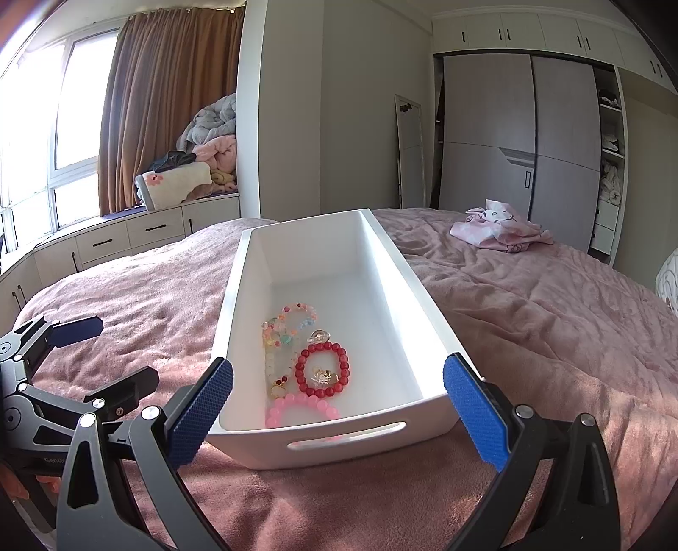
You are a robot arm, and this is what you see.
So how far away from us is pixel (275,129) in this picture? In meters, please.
1.146
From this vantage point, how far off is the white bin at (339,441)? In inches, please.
6.2
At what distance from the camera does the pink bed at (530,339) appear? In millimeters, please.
282
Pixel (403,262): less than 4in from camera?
no
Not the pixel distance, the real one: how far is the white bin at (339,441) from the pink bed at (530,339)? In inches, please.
11.6
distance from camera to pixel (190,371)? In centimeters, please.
25.9
